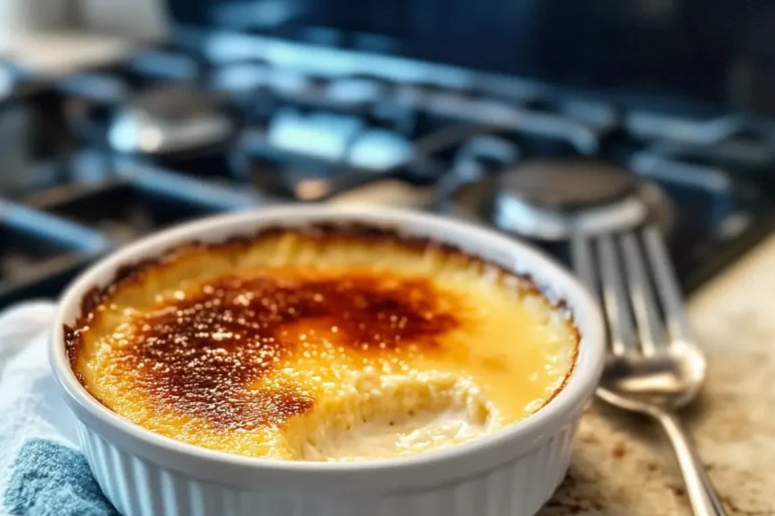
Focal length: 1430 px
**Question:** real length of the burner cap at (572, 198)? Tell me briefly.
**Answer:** The real-world length of the burner cap at (572, 198) comes to approximately 0.058 metres.

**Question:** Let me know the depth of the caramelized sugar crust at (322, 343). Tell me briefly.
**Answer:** Looking through the camera, the caramelized sugar crust at (322, 343) is about 0.374 metres away.

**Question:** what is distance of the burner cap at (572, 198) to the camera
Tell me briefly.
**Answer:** From where the picture was taken, the burner cap at (572, 198) is about 0.484 metres away.

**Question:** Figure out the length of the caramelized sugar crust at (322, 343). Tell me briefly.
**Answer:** Judging from the image, the caramelized sugar crust at (322, 343) is about 0.133 metres long.

